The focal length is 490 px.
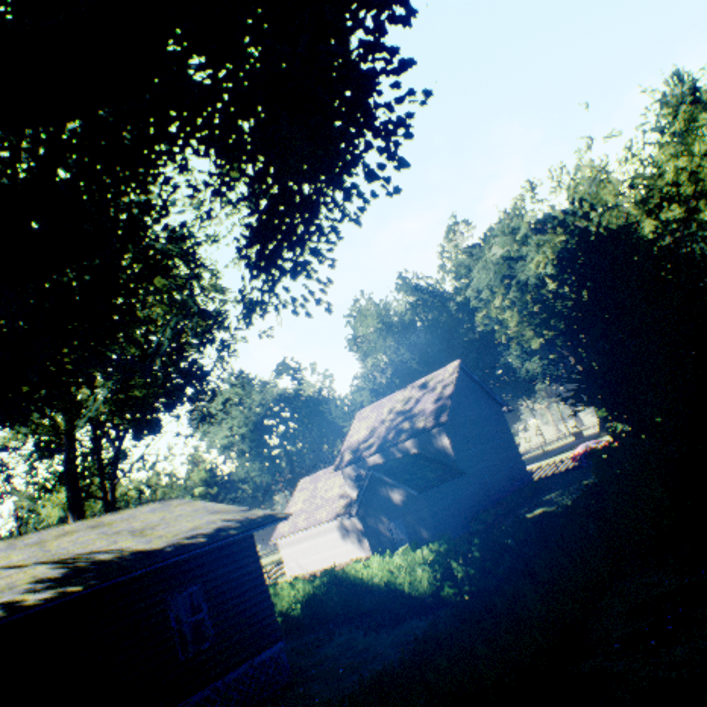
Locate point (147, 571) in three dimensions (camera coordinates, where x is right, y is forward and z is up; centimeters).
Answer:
(-534, 1298, -572)

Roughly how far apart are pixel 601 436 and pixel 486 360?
67.7 feet

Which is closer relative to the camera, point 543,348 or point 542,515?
point 542,515

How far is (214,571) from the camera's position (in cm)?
1416

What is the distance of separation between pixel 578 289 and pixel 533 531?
7.28 m

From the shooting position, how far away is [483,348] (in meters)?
75.8

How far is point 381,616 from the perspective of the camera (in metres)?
17.2

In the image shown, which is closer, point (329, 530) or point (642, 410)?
point (642, 410)

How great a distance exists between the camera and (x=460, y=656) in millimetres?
6746

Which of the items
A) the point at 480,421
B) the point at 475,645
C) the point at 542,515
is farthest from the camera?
the point at 480,421

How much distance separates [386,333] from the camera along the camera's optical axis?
7238cm

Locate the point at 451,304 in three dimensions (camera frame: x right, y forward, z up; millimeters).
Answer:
(15540, 75499, 7624)

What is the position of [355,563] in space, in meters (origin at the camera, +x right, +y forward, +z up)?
(0.13, 18.54, -8.14)

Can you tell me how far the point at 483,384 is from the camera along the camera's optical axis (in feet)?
126

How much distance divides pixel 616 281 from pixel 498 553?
349 inches

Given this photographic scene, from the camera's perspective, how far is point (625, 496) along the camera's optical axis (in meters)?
12.5

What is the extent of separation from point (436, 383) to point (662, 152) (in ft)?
69.0

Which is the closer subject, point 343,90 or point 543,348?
point 343,90

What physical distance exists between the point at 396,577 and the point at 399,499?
1139 centimetres

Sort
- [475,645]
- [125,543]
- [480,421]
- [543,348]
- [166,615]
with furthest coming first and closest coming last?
[543,348] > [480,421] > [125,543] > [166,615] > [475,645]

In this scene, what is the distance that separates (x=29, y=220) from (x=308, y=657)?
48.6 ft

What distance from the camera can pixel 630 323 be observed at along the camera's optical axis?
11811 mm

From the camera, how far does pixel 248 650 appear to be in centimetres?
1380
